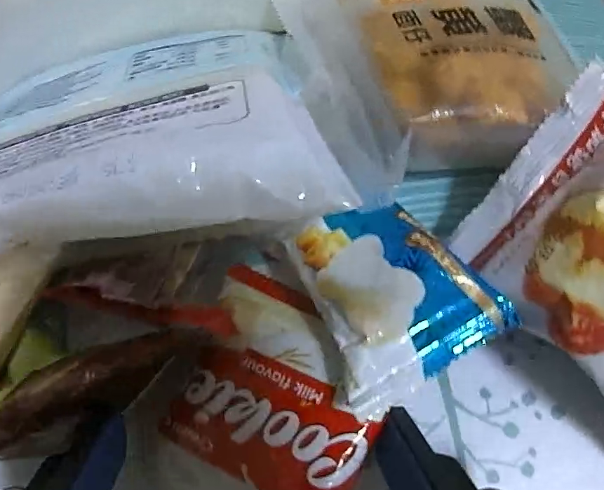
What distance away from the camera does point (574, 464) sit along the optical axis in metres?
0.108

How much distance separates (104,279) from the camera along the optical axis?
11.9cm

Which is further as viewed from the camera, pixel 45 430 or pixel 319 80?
pixel 319 80

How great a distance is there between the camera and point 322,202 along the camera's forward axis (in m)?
0.101

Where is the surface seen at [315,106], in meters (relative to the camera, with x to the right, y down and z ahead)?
(0.005, -0.046, 0.138)

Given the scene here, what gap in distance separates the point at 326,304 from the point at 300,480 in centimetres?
4.6

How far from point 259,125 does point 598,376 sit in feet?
0.365

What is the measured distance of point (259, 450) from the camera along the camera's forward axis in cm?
10.0

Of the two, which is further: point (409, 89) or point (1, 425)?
point (409, 89)

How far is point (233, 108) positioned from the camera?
116 mm

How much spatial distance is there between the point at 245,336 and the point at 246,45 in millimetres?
104

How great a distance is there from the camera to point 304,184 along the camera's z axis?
0.334 ft

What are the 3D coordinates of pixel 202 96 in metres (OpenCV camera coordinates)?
(-0.028, -0.045, 0.120)

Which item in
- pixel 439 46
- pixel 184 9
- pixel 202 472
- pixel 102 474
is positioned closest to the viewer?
pixel 102 474

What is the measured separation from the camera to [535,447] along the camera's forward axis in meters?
0.112

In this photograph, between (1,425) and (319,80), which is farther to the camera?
(319,80)

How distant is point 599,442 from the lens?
0.110 metres

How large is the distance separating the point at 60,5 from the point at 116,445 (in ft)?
0.565

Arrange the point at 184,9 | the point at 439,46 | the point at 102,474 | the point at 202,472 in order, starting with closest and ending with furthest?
1. the point at 102,474
2. the point at 202,472
3. the point at 439,46
4. the point at 184,9

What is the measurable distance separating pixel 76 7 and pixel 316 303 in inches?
6.22

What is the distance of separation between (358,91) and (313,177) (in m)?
0.052

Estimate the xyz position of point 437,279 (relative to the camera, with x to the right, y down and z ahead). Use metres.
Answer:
(0.034, 0.008, 0.105)

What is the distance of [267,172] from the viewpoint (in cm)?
10.1
